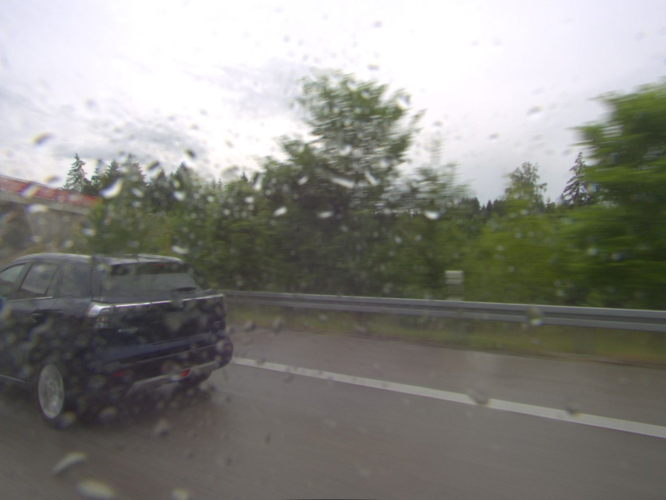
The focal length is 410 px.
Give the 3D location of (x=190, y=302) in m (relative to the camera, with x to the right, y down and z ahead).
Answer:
(-0.98, 0.35, 2.81)

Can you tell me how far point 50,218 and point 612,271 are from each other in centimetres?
3887

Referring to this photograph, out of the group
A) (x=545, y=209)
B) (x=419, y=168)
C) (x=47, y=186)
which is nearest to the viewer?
(x=545, y=209)

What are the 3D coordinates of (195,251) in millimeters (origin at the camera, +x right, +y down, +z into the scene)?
(-5673, 46, 16761)

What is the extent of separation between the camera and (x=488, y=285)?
76.4 feet

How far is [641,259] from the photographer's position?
8.52 m

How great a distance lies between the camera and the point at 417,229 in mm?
11853

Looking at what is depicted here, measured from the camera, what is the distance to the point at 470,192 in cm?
1083

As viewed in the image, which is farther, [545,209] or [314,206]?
[314,206]

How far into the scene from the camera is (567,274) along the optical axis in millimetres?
10039

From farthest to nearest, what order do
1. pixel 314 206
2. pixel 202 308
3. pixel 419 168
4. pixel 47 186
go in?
pixel 47 186 > pixel 314 206 > pixel 419 168 > pixel 202 308

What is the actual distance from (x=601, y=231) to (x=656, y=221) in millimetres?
2011

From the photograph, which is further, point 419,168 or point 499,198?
point 419,168

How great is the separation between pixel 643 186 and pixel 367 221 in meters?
6.78

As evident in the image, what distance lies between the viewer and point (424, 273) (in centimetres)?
1197

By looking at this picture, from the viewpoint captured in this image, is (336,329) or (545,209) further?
(545,209)

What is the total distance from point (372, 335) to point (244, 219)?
790 cm

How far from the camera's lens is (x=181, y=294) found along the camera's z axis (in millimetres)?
2858

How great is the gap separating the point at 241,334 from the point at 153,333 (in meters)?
0.64

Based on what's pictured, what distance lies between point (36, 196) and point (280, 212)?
29.3 meters

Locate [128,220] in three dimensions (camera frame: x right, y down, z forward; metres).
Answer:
(-9.66, -1.36, 19.27)

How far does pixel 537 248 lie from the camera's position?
1003 centimetres

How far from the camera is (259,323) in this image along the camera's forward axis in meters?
3.21
